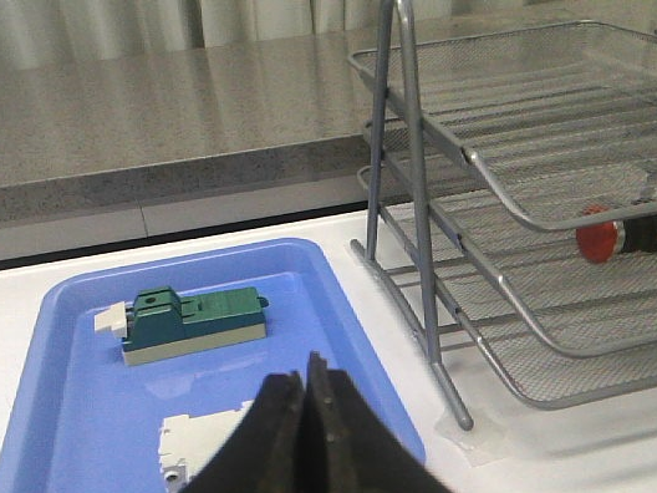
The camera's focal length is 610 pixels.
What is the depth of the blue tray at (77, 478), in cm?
42.6
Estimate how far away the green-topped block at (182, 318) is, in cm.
50.4
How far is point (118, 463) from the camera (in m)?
0.422
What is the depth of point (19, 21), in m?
1.165
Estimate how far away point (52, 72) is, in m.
1.128
